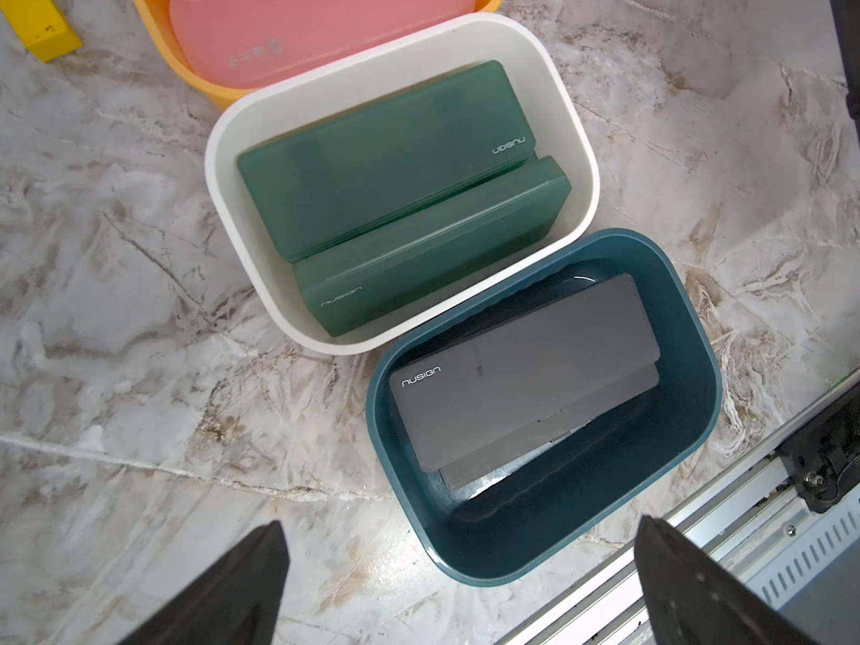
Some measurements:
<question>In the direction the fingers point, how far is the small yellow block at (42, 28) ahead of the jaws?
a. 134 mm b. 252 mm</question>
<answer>b</answer>
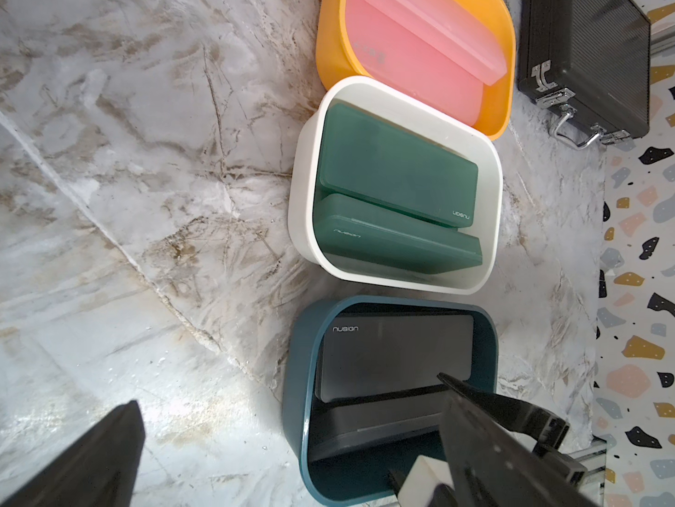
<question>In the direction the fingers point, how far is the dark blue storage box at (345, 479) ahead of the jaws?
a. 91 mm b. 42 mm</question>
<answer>a</answer>
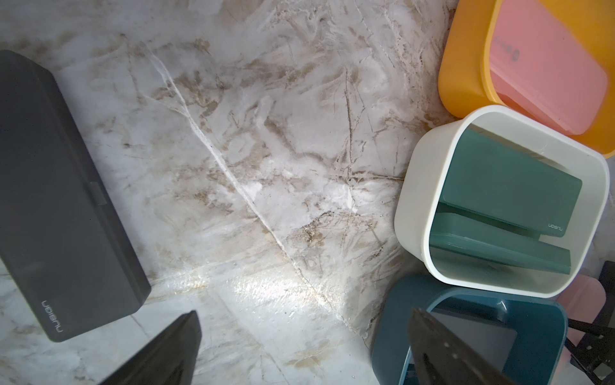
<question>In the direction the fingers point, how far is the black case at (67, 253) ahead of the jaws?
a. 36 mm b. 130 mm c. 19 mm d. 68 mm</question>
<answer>d</answer>
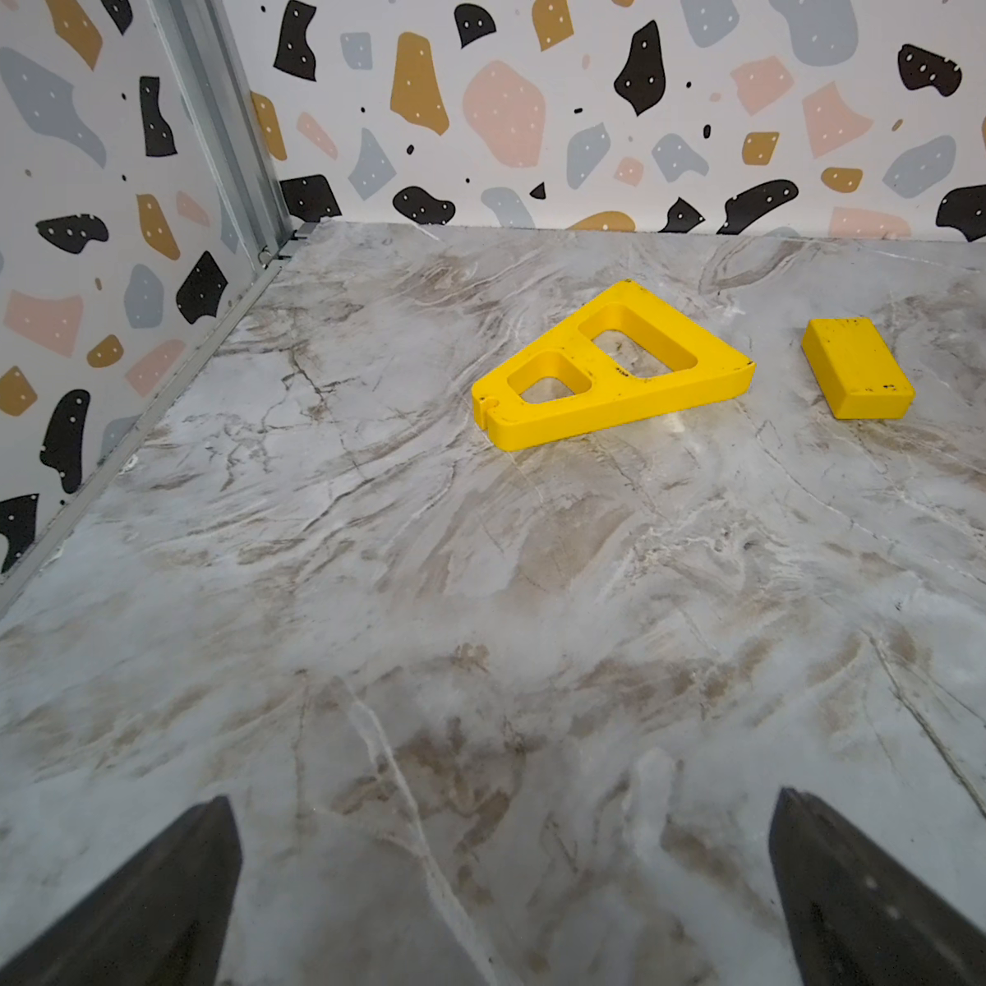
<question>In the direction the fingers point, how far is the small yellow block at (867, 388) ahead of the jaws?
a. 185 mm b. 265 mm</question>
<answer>a</answer>
